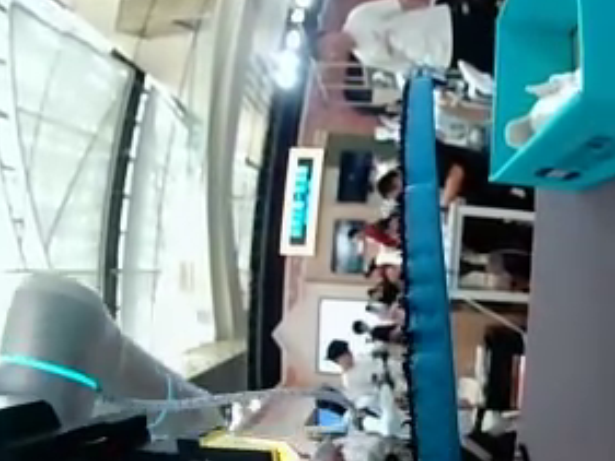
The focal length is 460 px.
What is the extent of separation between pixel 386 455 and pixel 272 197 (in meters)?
4.51

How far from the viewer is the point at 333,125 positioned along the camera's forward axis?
276.07 inches

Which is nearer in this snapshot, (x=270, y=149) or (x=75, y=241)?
(x=75, y=241)

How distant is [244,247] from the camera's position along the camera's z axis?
745.8cm

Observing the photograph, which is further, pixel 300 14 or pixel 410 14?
pixel 300 14

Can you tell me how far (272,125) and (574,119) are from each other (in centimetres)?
699.7

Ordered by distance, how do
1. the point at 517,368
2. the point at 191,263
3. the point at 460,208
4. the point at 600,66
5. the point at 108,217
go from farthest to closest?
the point at 191,263
the point at 108,217
the point at 460,208
the point at 517,368
the point at 600,66

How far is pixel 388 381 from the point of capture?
2.85 metres

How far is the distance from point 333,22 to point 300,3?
59.2cm

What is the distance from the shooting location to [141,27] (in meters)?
5.99

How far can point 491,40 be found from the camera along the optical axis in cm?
240.7

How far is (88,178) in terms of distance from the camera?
5630 millimetres

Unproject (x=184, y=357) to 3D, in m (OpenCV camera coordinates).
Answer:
(-1.990, 1.852, 6.878)

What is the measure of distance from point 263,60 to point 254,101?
648 mm

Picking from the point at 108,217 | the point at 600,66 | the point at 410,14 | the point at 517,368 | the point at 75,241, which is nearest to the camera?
the point at 600,66

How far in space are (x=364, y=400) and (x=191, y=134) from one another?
16.287ft

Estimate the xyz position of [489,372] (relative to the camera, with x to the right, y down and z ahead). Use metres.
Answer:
(1.001, 0.791, 2.335)

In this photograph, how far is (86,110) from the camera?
555.0 cm

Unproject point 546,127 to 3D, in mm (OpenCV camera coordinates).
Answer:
(221, -108, 397)

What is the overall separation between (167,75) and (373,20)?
15.225ft

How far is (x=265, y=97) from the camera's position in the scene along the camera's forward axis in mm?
6932

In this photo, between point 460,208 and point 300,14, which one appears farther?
point 300,14

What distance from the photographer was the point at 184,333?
22.957ft
